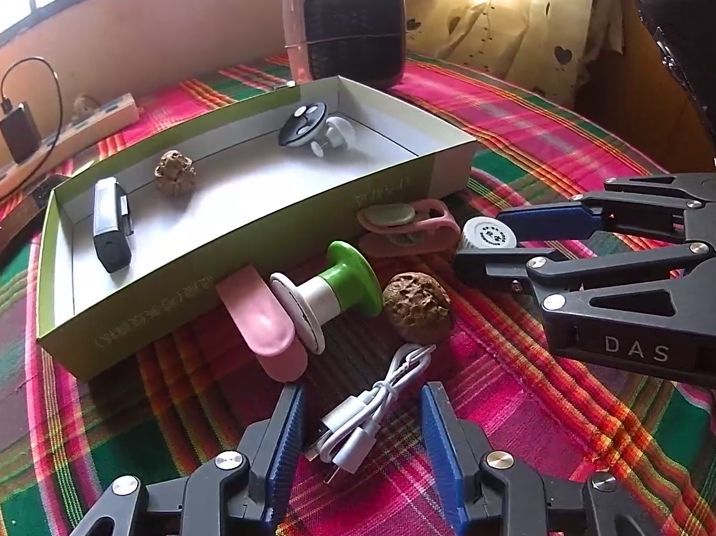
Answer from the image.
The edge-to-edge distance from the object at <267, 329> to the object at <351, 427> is 0.017 meters.
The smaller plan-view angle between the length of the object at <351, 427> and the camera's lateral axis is 56°.
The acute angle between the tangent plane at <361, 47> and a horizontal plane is 87°.
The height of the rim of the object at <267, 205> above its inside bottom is 0.035 meters.
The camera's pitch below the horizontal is 47°.
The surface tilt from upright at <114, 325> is 0°.
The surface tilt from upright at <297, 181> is 89°.
